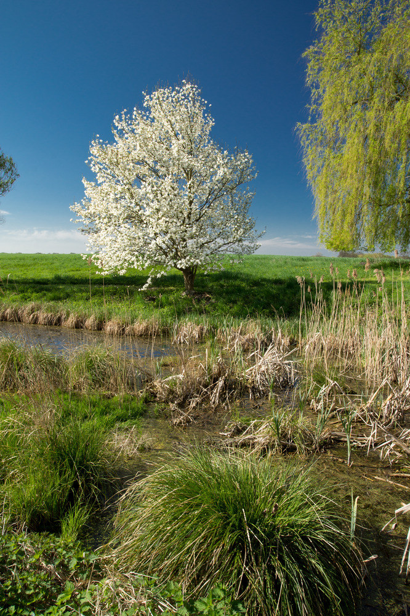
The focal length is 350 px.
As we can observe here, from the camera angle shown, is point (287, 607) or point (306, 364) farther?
point (306, 364)

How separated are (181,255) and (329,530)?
11944 mm

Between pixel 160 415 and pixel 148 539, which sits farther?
pixel 160 415

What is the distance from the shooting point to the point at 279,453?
4098mm

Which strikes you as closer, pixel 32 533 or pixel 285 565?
pixel 285 565

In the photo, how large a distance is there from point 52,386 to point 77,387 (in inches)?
30.6

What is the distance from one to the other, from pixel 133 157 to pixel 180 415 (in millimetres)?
11283

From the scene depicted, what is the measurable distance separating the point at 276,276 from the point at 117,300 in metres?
8.59

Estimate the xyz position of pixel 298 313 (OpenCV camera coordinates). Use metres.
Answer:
(3.12, 0.18, 11.74)

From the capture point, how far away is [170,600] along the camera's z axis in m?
2.06

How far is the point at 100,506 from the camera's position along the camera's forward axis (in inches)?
129

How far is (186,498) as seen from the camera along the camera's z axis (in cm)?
258

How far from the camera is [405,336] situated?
19.3 ft

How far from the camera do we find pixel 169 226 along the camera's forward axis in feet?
42.5

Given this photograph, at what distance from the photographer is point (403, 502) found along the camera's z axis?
3344 mm

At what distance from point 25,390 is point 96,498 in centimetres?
257

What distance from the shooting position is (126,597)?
2.11 meters

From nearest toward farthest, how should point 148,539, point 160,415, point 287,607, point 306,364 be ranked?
1. point 287,607
2. point 148,539
3. point 160,415
4. point 306,364

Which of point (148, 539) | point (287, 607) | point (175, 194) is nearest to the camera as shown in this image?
point (287, 607)

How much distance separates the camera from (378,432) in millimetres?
4512

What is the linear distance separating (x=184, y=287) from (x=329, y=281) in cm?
713

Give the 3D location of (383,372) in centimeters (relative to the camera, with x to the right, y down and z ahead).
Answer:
(294, 107, 576)

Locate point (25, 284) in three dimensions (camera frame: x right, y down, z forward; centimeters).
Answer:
(-910, -117, 1778)
